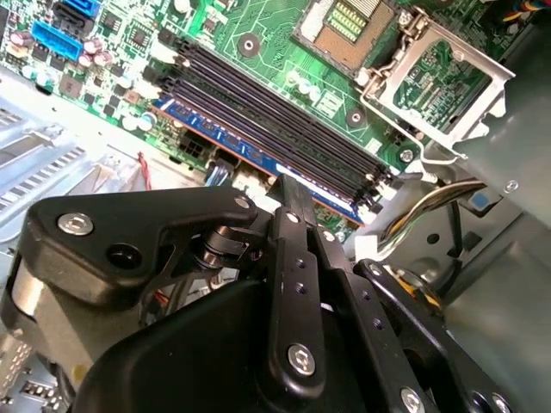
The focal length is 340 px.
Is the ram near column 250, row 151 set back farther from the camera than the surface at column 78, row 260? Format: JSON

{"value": true}

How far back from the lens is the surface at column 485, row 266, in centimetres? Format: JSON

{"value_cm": 26.5}

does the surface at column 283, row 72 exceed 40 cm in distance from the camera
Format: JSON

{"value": false}

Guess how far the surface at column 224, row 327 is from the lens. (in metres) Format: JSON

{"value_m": 0.071}

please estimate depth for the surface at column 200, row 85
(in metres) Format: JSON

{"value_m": 0.190}

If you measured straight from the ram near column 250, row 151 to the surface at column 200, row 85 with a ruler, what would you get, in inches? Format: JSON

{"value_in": 1.8}

